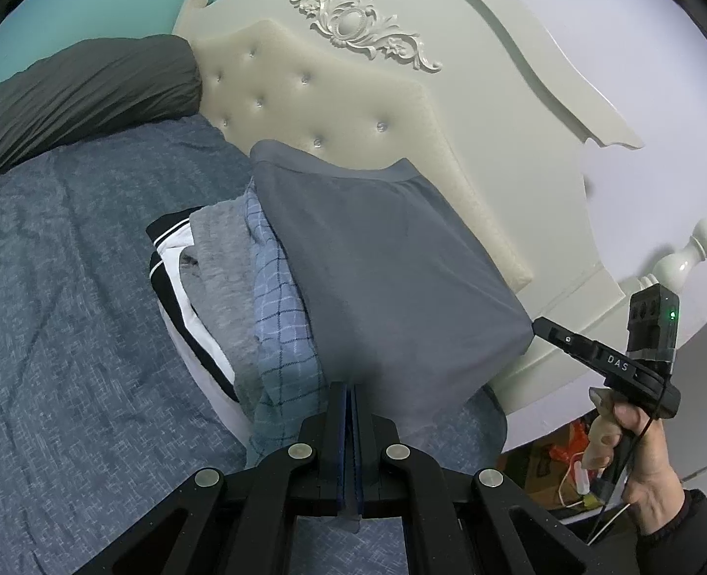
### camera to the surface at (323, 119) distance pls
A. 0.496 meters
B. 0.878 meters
A.

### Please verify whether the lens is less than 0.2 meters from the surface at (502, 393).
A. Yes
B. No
B.

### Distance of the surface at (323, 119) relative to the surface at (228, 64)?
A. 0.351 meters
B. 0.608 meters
A.

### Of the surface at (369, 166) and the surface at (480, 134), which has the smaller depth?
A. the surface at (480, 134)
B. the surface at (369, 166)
A.

